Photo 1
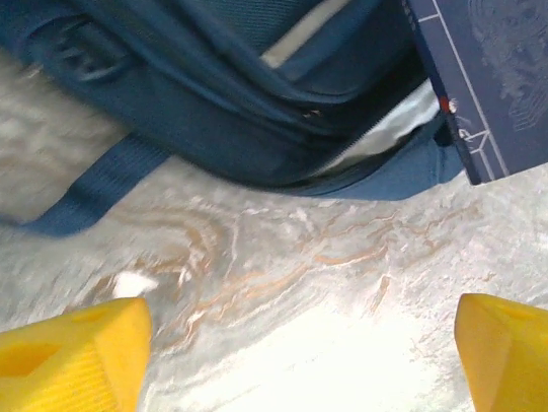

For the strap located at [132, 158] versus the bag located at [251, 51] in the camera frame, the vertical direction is down.
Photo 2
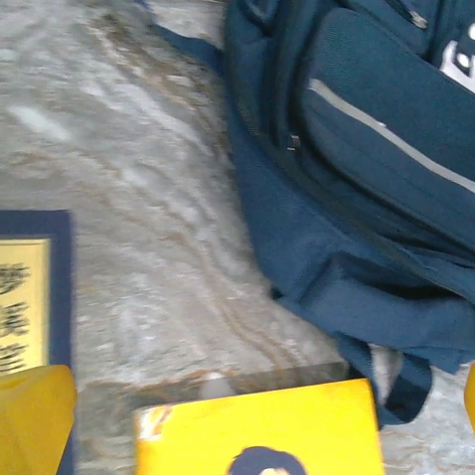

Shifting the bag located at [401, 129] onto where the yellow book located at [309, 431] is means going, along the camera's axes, 7.6 centimetres left, 19.0 centimetres down and 6.4 centimetres back.
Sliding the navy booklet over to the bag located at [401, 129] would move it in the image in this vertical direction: up.
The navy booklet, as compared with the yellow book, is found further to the left in the image.
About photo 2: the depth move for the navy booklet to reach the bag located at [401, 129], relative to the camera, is farther
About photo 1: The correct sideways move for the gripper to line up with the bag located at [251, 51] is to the left.
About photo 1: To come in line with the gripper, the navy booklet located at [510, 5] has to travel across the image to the left.
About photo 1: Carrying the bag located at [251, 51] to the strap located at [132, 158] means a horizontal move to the left in the frame.
